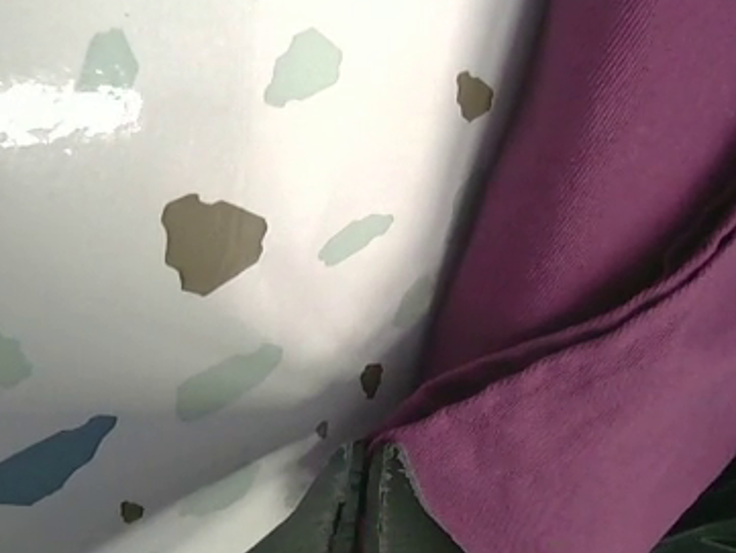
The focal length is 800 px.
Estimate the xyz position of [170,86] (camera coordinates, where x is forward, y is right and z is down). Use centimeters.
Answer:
(9.9, -2.4, -2.3)

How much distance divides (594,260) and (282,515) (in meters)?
0.081

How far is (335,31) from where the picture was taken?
11.3 centimetres

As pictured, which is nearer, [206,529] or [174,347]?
[174,347]

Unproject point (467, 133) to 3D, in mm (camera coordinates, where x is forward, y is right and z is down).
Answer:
(147, 18, -26)

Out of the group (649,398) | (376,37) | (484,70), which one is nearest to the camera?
(376,37)

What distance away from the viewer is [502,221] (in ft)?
0.484

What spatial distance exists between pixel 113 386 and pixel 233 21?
0.174ft

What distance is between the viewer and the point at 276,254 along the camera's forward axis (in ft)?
0.412

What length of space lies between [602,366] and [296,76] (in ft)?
0.270

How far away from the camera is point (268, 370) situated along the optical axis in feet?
0.452

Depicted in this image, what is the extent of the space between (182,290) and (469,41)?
0.063 meters

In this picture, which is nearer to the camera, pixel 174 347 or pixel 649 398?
pixel 174 347

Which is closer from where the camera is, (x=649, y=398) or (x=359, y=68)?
(x=359, y=68)

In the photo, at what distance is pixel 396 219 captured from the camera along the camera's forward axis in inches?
5.63

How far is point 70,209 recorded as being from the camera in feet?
0.318

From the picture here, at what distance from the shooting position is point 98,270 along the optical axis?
0.104 metres

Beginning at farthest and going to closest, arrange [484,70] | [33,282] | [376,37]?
1. [484,70]
2. [376,37]
3. [33,282]

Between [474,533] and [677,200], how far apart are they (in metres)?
0.079

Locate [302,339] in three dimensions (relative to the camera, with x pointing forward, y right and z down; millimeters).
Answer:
(140, -11, 11)

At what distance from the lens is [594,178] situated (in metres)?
0.137

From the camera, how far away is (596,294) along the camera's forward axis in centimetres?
15.3
